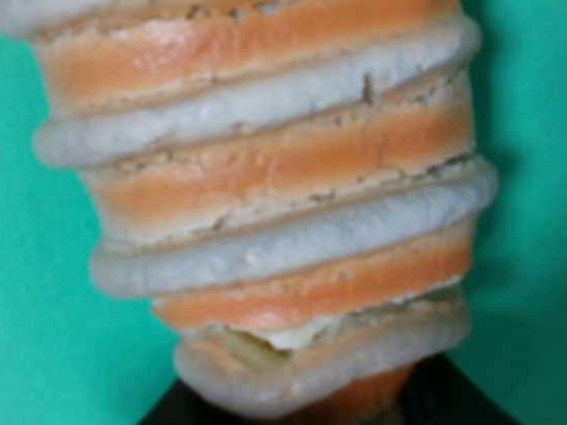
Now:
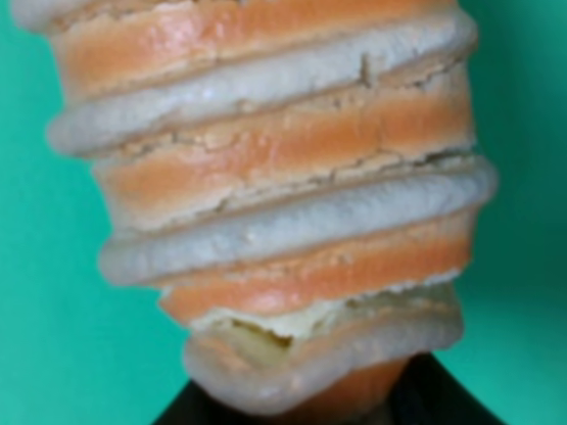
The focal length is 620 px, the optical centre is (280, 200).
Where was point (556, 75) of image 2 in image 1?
out of view
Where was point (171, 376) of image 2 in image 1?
out of view
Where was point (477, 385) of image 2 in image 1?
out of view
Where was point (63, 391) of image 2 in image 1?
out of view
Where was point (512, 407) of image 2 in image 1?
out of view
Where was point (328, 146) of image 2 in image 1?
moved
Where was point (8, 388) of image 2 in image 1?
out of view
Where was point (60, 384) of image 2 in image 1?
out of view
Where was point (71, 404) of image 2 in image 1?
out of view
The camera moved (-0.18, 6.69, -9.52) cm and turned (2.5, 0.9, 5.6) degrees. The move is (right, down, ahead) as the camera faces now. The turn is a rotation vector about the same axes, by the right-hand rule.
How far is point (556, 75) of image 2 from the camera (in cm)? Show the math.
Match in image 1: out of view, so can't triangulate
Depth ~ 21.6 cm
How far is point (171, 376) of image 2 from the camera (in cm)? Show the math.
Match in image 1: out of view, so can't triangulate
Depth ~ 25.9 cm
